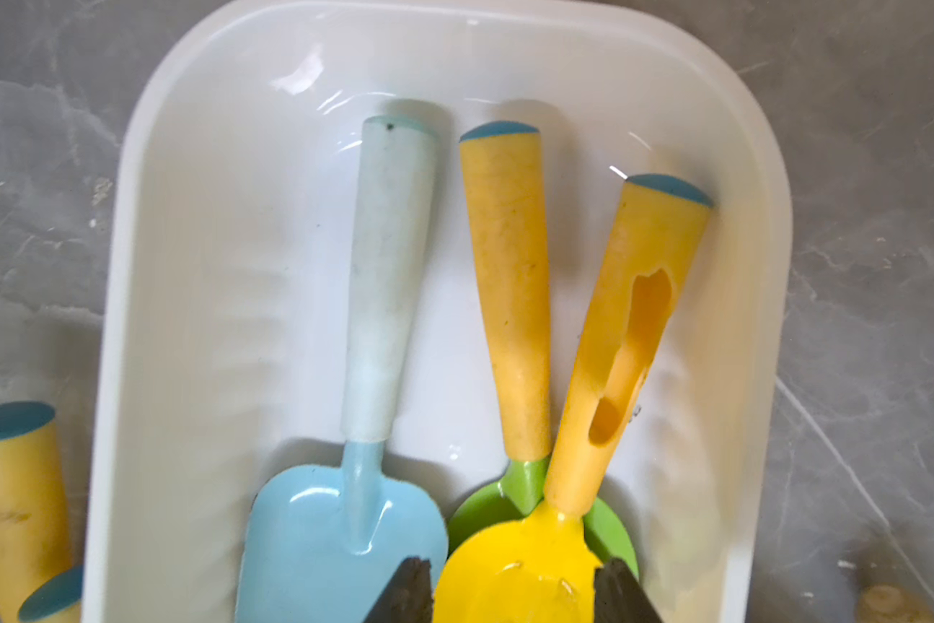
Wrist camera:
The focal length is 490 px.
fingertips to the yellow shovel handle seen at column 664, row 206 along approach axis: 69 mm.
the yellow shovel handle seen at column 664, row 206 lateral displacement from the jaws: Right by 45 mm.
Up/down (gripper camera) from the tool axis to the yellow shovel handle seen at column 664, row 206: Up.
